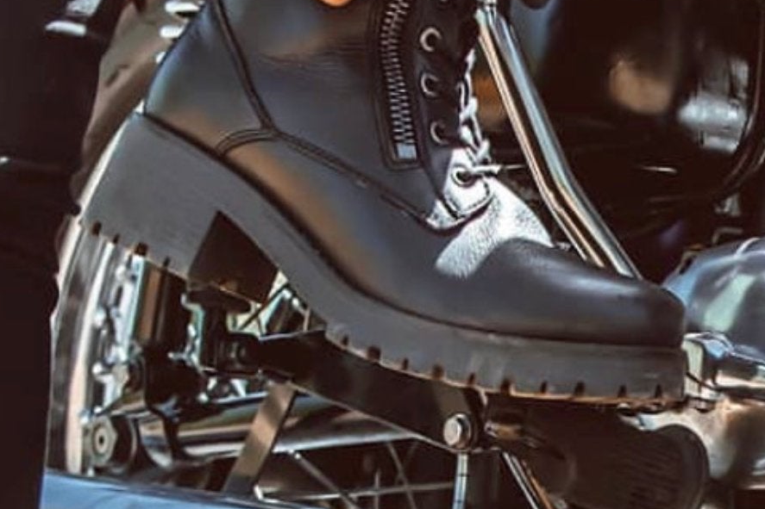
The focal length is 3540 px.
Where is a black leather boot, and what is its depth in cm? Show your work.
Location: (373, 185)
Endpoints: (182, 42), (670, 397)
Apparent size = √((670 - 182)² + (397 - 42)²) = 603 px
True size ≈ 28.7 cm
Distance = focal length · true size / apparent size = 3540 · 28.7 / 603 = 168.5 cm
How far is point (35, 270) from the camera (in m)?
1.704
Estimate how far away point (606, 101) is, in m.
1.923
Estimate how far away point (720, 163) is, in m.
1.941
